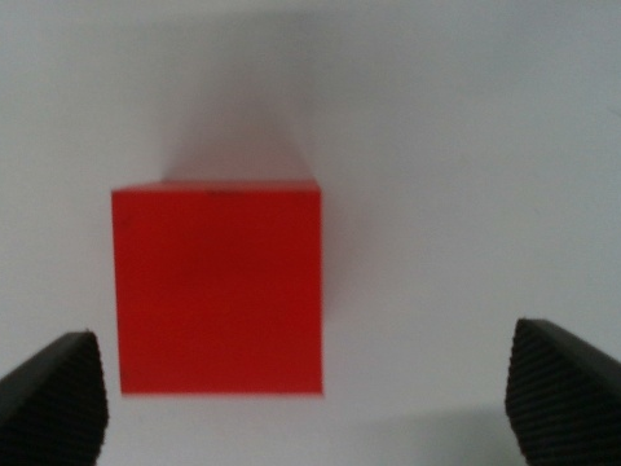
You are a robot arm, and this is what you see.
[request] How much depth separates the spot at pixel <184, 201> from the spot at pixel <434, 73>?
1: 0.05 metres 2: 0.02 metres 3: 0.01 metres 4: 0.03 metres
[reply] 1
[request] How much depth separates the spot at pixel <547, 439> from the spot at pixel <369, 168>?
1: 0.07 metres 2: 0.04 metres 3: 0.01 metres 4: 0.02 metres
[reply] 1
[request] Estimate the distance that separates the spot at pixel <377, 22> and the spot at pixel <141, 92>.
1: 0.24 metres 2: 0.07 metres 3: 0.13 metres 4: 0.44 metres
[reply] 2
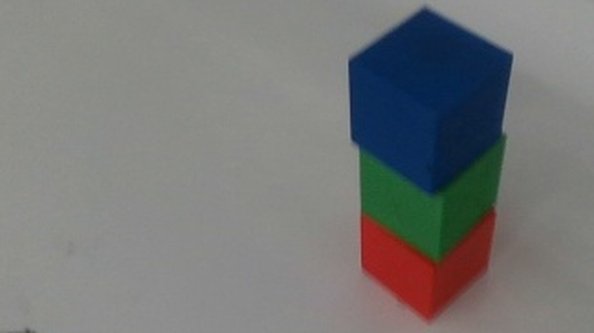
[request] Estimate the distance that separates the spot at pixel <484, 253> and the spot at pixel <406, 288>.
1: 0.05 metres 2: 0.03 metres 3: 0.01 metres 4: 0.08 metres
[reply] 1
